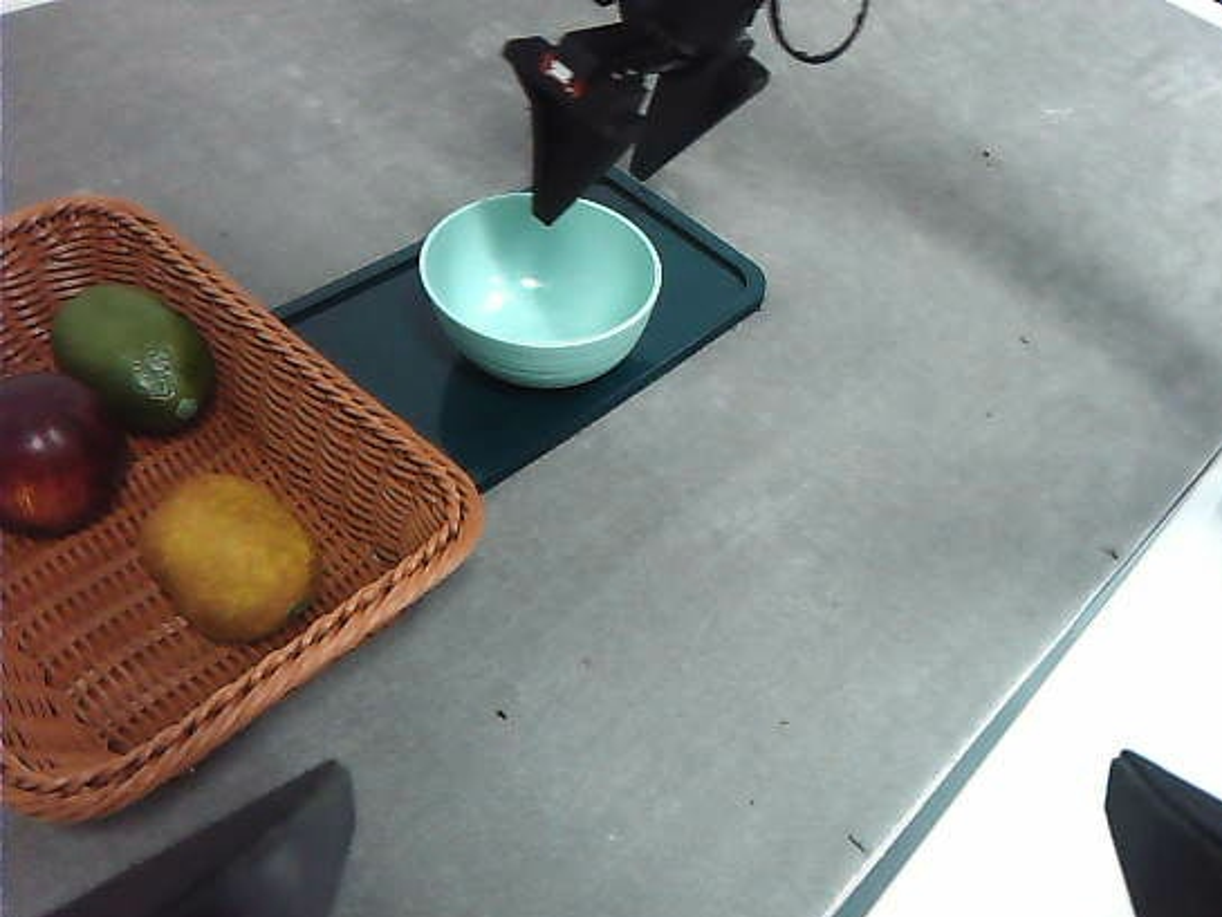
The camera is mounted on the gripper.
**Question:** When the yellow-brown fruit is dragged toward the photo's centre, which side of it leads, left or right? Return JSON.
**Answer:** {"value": "right"}

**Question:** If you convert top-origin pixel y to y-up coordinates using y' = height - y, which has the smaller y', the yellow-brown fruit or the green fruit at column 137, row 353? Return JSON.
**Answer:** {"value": "the yellow-brown fruit"}

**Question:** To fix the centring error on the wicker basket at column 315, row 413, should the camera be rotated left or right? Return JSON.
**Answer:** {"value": "left"}

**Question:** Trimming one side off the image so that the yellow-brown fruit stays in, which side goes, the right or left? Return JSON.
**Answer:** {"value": "right"}

